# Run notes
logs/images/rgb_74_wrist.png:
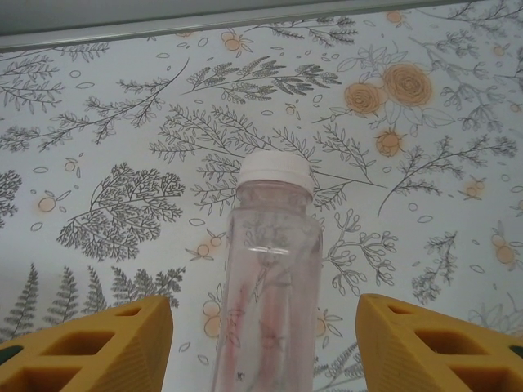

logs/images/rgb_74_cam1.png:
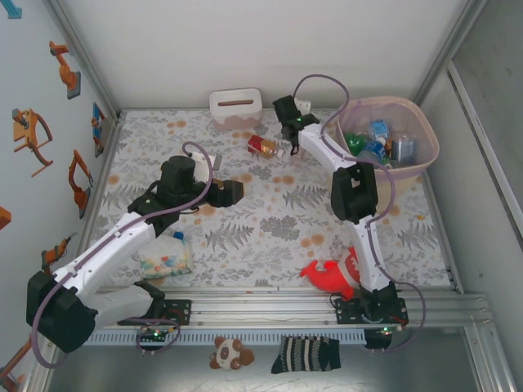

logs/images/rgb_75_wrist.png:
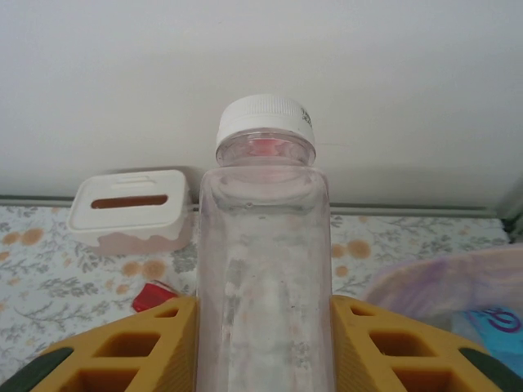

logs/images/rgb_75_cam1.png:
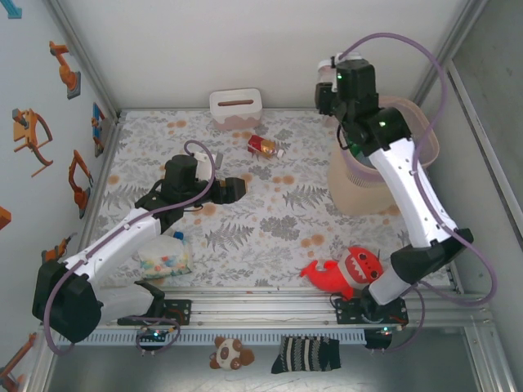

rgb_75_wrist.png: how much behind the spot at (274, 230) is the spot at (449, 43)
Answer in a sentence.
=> The gap is 32 cm.
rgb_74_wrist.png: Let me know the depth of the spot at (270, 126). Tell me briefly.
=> Roughly 22 cm.
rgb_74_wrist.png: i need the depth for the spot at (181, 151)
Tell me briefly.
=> About 21 cm from the camera.
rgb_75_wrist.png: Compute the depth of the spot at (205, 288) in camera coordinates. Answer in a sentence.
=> Its depth is about 9 cm.
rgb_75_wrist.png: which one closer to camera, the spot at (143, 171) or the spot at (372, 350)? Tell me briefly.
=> The spot at (372, 350).
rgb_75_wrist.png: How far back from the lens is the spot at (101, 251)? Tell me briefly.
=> Depth: 56 cm.
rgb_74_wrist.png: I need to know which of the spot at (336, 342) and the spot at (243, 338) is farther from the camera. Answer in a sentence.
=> The spot at (336, 342) is more distant.
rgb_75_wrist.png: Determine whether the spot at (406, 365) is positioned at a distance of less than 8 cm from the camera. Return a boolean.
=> true
